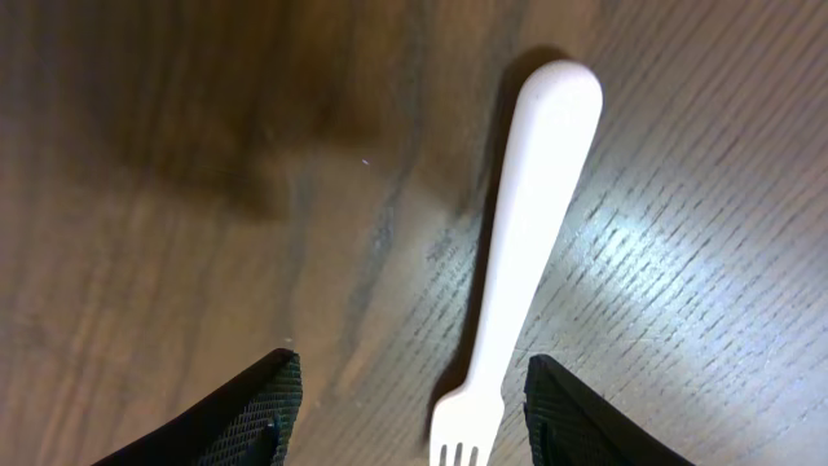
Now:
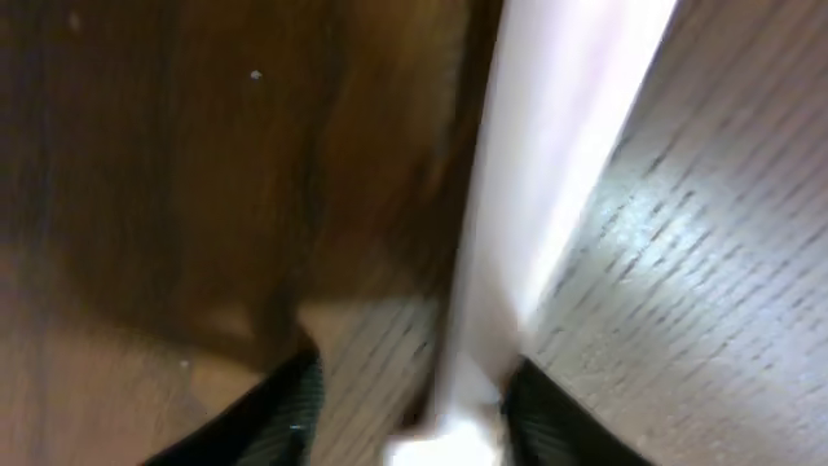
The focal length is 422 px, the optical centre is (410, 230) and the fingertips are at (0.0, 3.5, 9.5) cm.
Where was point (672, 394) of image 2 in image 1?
[615, 365]
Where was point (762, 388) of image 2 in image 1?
[675, 362]
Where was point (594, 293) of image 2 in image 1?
[560, 293]
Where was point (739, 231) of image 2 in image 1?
[647, 253]
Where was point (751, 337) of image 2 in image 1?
[662, 324]
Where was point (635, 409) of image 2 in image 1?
[592, 377]
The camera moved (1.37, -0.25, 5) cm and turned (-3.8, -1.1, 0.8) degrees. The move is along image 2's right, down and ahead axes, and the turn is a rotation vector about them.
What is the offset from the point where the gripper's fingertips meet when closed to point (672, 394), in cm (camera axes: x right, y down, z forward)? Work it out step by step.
Same point in image 1: (615, 365)
Lens distortion: small
Corrected for the turn = (615, 365) rotated by (3.8, 1.1, -0.8) degrees = (623, 333)
Shift in y = 333 - 394 = -61 px
Pixels from centre = 333 - 230 = 103 px
Depth = (focal length · move down - pixels from centre · move ahead) / shift = (422 · (-0.25) - 103 · 5) / (-61) = (-105.5 - 515) / (-61) = -620.5 / (-61) = 10.2 cm
Right of the camera = (x - centre x) · depth / focal length = (672 - 410) · 10.2 / 422 = 6.3 cm
Down from the camera = (y - centre y) · depth / focal length = (394 - 230) · 10.2 / 422 = 4.0 cm
Offset = (right, down, depth) - fingertips = (6.3, 4.0, 10.2) - (0.0, 3.5, 9.5) = (6.3, 0.5, 0.7) cm
If I closed now, would that point be between the fingertips? no
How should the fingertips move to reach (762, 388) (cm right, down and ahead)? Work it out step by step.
Same point in image 1: (675, 362)
Lens distortion: small
Corrected for the turn = (675, 362) rotated by (3.8, 1.1, -0.8) degrees = (683, 330)
Shift in x = 683 - 762 = -79 px
Pixels from centre = 683 - 410 = 273 px
Depth = (focal length · move right - pixels from centre · move ahead) / shift = (422 · 1.37 - 273 · 5) / (-79) = (578.14 - 1365) / (-79) = -786.86 / (-79) = 10.0 cm
Right of the camera ≈ 8.5 cm
Down from the camera ≈ 3.8 cm
Offset = (right, down, depth) - fingertips = (8.5, 3.8, 10.0) - (0.0, 3.5, 9.5) = (8.5, 0.3, 0.5) cm
If I closed now, would that point be between the fingertips? no
